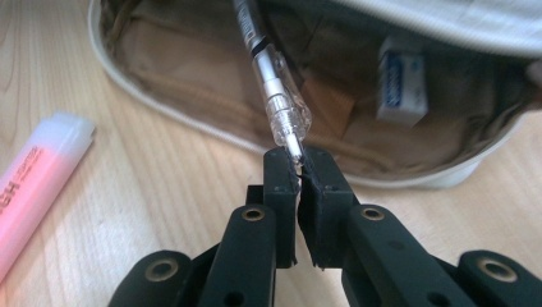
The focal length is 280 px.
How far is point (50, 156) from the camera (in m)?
0.13
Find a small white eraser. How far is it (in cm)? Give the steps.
Pixel: (400, 79)
Edge pixels: (379, 80), (425, 83)
Apparent size = √((425 − 379)² + (83 − 80)²) = 46 px
Real size ≈ 2.0 cm
Depth = focal length × real size / apparent size = 280 × 2.0 / 46 = 12.2 cm
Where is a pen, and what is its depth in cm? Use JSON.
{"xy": [271, 77], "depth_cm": 10.6}
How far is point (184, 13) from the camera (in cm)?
16.5
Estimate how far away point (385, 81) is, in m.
0.13
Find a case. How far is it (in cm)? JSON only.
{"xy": [192, 90], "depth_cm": 14.7}
